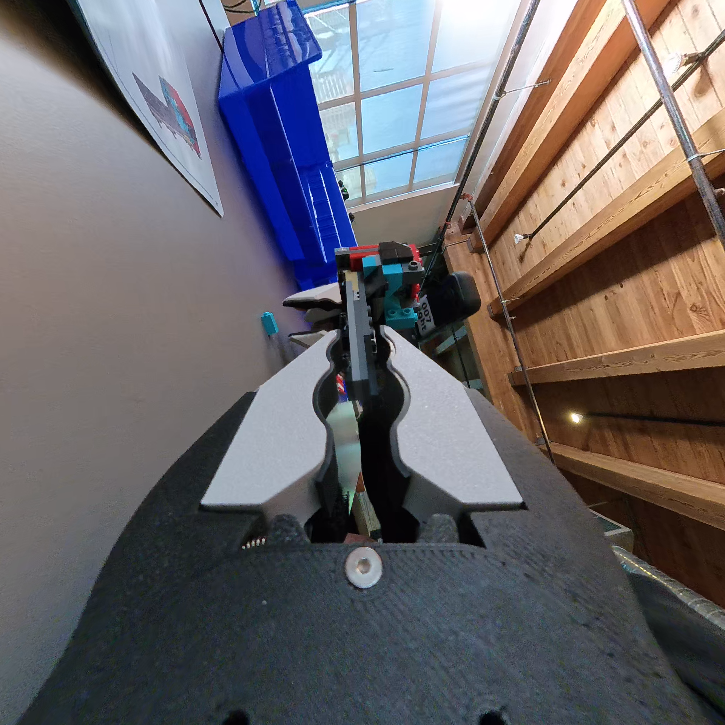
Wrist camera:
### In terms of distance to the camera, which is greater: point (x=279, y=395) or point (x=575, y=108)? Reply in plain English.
Point (x=575, y=108), it's more distant.

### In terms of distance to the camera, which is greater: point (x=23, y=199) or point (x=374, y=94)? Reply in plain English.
Point (x=374, y=94), it's more distant.

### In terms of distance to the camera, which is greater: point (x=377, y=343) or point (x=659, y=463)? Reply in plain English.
Point (x=659, y=463), it's more distant.

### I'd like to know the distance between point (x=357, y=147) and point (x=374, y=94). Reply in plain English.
The distance is about 60 cm.

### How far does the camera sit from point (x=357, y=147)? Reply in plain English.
The depth is 346 cm.

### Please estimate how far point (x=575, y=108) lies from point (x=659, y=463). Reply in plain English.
Approximately 341 cm.

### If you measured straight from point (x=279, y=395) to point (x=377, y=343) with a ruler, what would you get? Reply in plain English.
It comes to 6 cm.

